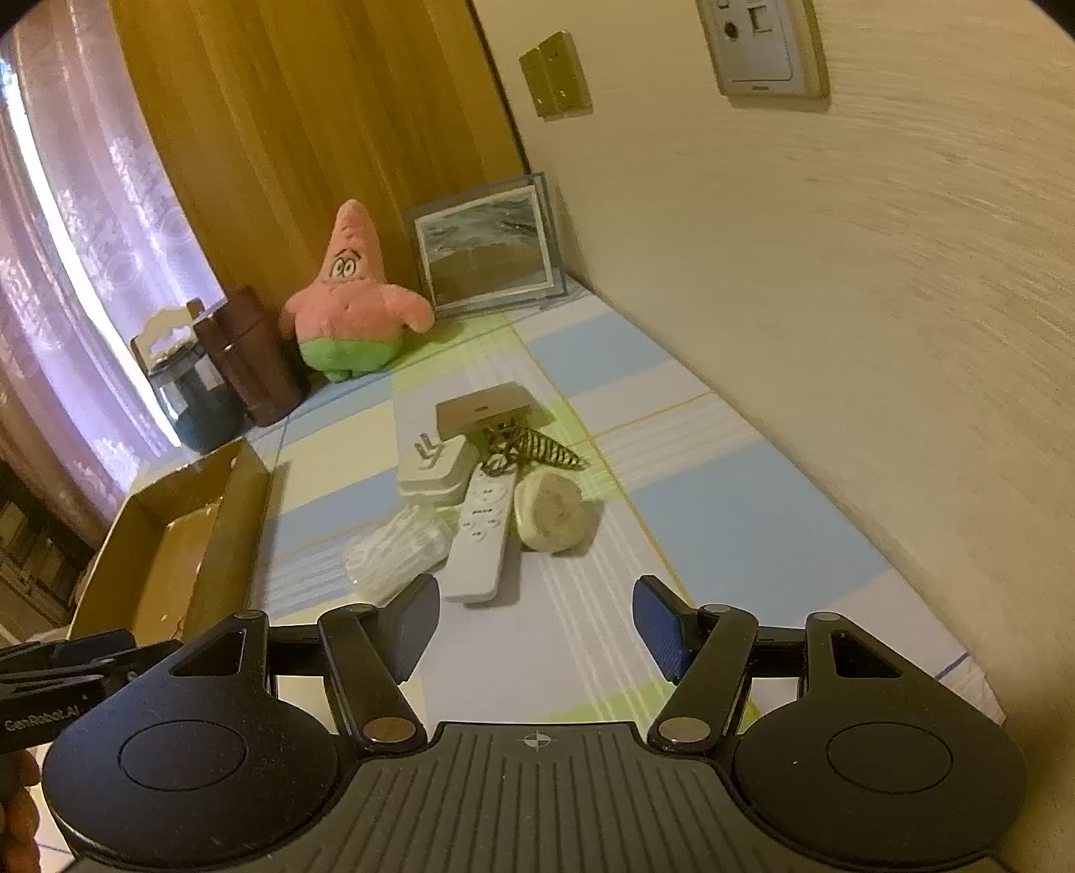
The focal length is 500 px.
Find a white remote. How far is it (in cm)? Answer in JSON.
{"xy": [480, 537], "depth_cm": 34.6}
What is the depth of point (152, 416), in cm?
142.2
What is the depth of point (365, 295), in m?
0.61
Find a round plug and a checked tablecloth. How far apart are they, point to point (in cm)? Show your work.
Round plug: at (554, 511), depth ≈ 32.6 cm
Checked tablecloth: at (725, 530), depth ≈ 30.9 cm
Gap across the image ≈ 11.2 cm
Depth gap = 32.6 − 30.9 = 1.7 cm
Total distance = √(gap across the image² + depth gap²) = √(11.2² + 1.7²) = 11.3 cm
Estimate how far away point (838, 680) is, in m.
0.06
